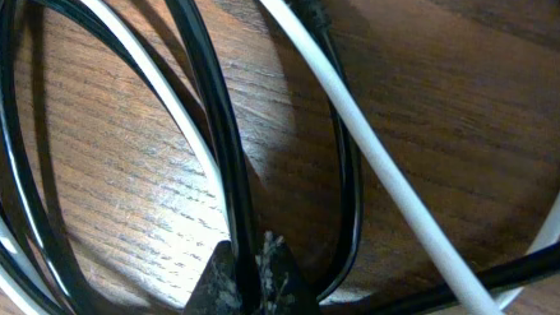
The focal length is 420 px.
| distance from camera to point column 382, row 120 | 8.6 centimetres. |
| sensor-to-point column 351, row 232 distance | 8.9 centimetres. |
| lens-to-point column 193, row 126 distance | 9.1 centimetres. |
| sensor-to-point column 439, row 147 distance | 8.5 centimetres. |
